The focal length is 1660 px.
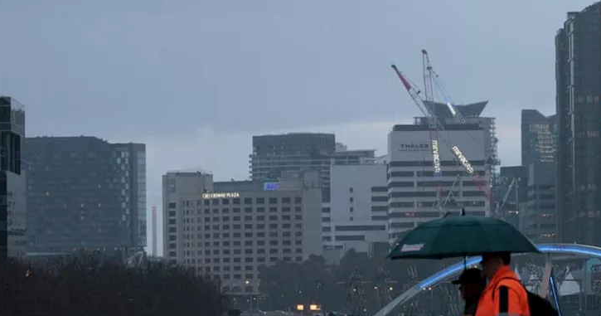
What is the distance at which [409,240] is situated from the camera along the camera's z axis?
15241mm

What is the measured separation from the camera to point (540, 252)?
630 inches

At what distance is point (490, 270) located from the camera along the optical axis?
13.6 meters

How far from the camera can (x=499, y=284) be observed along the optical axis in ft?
43.2

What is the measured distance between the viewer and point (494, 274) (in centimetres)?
1346

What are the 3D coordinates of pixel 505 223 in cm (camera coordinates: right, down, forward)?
(186, 60, 1503)

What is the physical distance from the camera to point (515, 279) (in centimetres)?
1333

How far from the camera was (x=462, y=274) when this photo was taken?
14283 millimetres

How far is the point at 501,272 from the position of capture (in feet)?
43.9

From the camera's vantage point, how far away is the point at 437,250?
1453 cm
